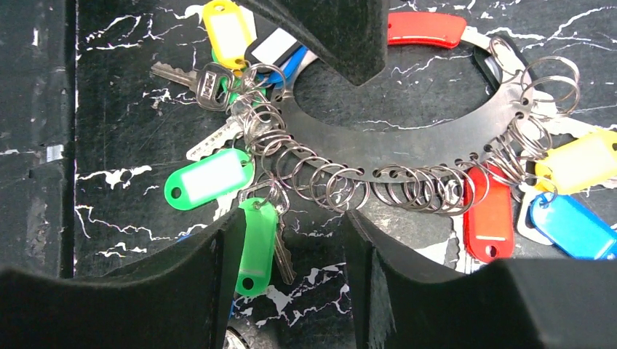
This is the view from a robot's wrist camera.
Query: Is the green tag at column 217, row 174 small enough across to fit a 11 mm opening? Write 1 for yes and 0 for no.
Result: 0
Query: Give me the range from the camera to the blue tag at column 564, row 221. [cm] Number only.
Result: 14.8
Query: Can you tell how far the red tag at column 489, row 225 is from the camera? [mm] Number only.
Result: 150
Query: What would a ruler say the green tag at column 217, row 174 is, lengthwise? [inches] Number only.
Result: 1.8
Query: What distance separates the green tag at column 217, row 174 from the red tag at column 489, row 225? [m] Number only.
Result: 0.136
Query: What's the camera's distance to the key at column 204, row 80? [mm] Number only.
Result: 173
